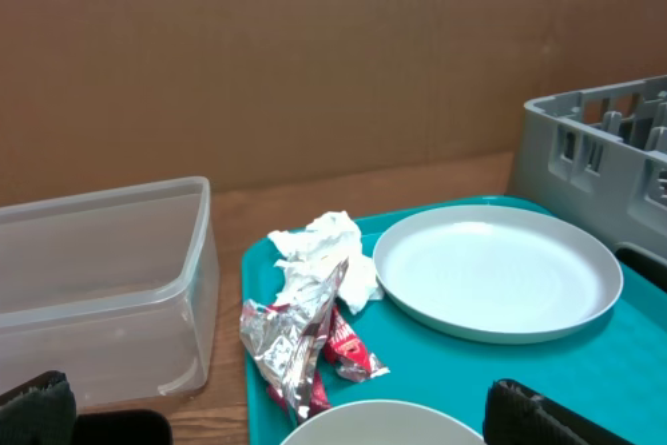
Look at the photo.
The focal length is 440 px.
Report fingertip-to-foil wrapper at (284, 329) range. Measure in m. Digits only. 0.195
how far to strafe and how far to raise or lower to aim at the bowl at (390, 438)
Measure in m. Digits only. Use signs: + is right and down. 0.058, 0.120
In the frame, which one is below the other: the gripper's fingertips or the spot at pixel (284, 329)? the gripper's fingertips
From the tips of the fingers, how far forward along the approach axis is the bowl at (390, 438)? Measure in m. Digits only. 0.087
